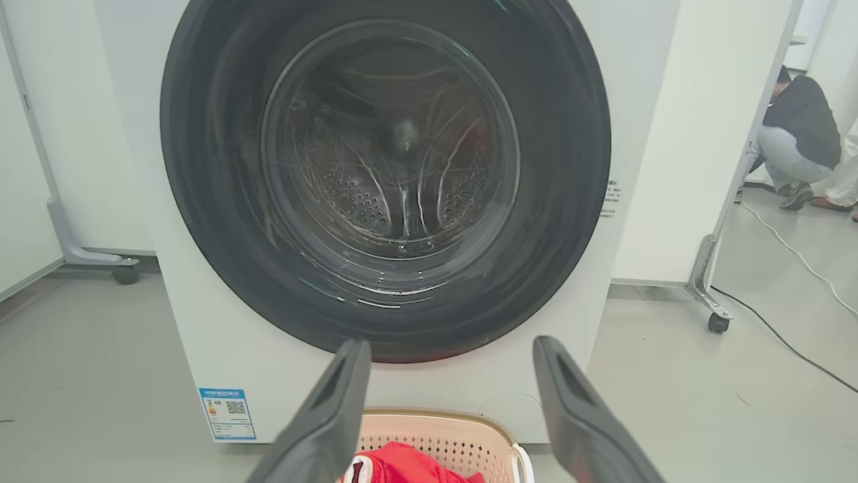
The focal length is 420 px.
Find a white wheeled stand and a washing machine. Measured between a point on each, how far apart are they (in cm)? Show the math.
White wheeled stand: pixel (77, 256), depth: about 101.3 cm
Washing machine: pixel (388, 123), depth: about 48.7 cm
Difference across the image: about 85.4 cm
Depth difference = 101.3 - 48.7 = 52.6 cm
Straight-line distance = sqrt(difference across the image^2 + depth difference^2) = sqrt(85.4^2 + 52.6^2) = 100.3 cm
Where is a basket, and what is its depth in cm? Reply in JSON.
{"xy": [472, 445], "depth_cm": 56.5}
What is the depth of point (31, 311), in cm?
89.9
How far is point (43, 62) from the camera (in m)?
0.839
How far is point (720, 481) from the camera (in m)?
0.650
